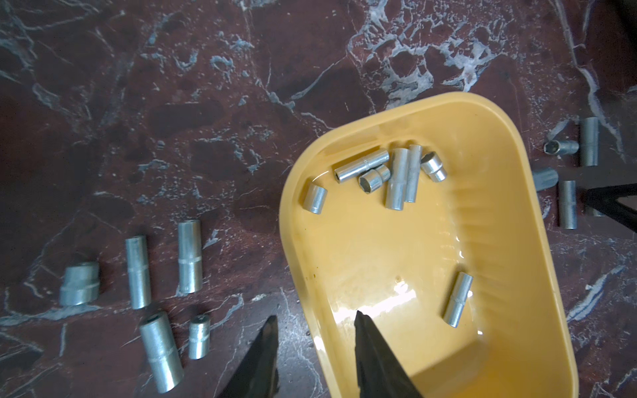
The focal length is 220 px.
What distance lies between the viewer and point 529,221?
6.07 inches

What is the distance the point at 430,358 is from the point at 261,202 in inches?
7.94

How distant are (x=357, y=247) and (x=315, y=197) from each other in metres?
0.06

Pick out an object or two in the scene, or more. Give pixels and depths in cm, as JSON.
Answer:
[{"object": "lone socket", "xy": [459, 299], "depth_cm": 20.0}]

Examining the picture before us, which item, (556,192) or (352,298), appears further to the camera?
(556,192)

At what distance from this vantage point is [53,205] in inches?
6.08

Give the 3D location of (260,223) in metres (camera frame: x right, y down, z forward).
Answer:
(-0.046, 0.019, 0.180)

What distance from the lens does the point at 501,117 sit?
0.467ft

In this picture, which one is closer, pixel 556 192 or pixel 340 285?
pixel 340 285

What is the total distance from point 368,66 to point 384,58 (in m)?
0.02

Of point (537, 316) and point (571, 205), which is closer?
point (537, 316)

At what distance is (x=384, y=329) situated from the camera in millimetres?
198

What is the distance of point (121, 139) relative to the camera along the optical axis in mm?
161

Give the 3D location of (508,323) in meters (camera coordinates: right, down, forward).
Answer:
(0.162, 0.100, 0.190)

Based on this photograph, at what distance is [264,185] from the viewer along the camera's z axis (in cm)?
18.0

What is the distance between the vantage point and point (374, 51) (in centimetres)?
19.5

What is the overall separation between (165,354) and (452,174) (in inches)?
10.30

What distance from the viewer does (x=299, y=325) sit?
187 mm
